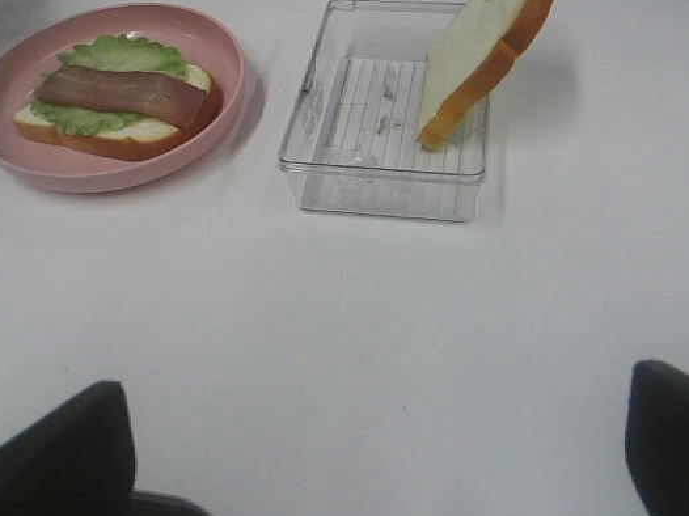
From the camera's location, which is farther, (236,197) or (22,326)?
(236,197)

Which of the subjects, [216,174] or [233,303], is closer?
[233,303]

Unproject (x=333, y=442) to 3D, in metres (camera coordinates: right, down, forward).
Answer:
(-0.006, 0.097, 0.350)

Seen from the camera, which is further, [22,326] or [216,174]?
[216,174]

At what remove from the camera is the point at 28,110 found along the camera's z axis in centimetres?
49.8

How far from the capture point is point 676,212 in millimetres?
422

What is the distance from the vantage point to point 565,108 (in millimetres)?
493

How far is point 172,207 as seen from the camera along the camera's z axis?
0.462m

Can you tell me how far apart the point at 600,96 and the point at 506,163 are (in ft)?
0.346

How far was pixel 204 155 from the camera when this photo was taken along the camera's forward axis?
491 mm

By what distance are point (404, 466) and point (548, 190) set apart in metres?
0.216

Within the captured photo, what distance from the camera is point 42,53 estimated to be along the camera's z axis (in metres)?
0.553

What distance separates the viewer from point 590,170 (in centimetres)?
45.2

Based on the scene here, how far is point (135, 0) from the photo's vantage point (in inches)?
24.71

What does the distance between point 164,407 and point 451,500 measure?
0.163m

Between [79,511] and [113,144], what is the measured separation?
1.348ft

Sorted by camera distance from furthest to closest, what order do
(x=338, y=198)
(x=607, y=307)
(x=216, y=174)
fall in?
(x=216, y=174)
(x=338, y=198)
(x=607, y=307)

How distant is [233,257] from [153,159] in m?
0.090

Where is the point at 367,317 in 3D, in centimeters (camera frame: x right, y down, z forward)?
(1.4, 3.6, 39.4)

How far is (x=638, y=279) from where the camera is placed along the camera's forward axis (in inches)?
15.51

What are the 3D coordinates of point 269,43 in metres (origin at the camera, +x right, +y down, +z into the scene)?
(-0.065, -0.186, 0.570)

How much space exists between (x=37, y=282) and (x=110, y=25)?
0.828 ft

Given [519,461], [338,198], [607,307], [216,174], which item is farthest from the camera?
[216,174]
